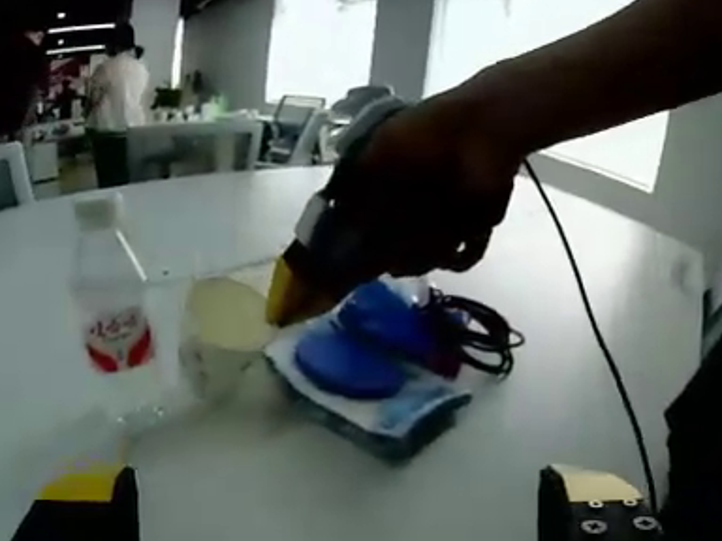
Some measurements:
**Question:** I need to know which is nearer the camera, pixel (x=275, y=128) or pixel (x=489, y=106).
**Answer:** Pixel (x=489, y=106).

**Question:** In terms of depth, which comes first from the camera: pixel (x=128, y=431) or pixel (x=427, y=521)?
**Answer:** Pixel (x=427, y=521).

**Question:** What's the depth to pixel (x=613, y=367)? Report lengths in cm.
**Answer:** Around 37.4 centimetres.

**Question:** Does pixel (x=410, y=295) fall at a range of less than 62 centimetres from the camera?
**Answer:** Yes.

**Question:** Is pixel (x=301, y=489) less than 16 centimetres away from where the picture was taken?
**Answer:** No.

